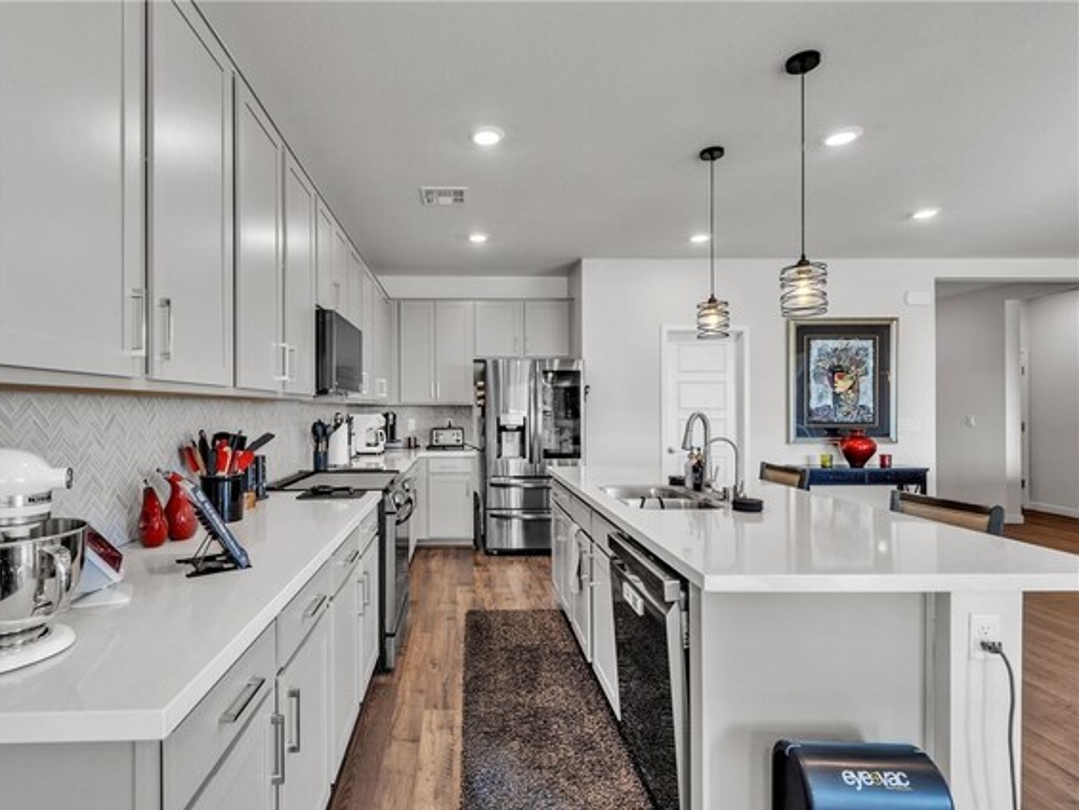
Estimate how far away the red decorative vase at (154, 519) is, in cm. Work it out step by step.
Endpoints: (150, 484), (150, 548)
Physical span ≈ 18.7 cm
Span in pixels = 548 - 484 = 64 px
Focal length ≈ 580 px
Distance = focal length × physical span / span in pixels = 580 × 18.7 / 64 = 169.5 cm
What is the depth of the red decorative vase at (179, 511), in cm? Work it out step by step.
Endpoints: (176, 473), (183, 541)
Physical span ≈ 20.8 cm
Span in pixels = √((183 - 176)² + (541 - 473)²) = 68 px
Distance = focal length × physical span / span in pixels = 580 × 20.8 / 68 = 177.4 cm
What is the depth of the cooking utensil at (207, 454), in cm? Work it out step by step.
Endpoints: (206, 430), (206, 474)
Physical span ≈ 15.7 cm
Span in pixels = 474 - 430 = 44 px
Distance = focal length × physical span / span in pixels = 580 × 15.7 / 44 = 207.0 cm
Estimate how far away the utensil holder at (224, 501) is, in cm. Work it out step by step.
Endpoints: (226, 475), (226, 522)
Physical span ≈ 15.7 cm
Span in pixels = 522 - 475 = 47 px
Distance = focal length × physical span / span in pixels = 580 × 15.7 / 47 = 193.7 cm
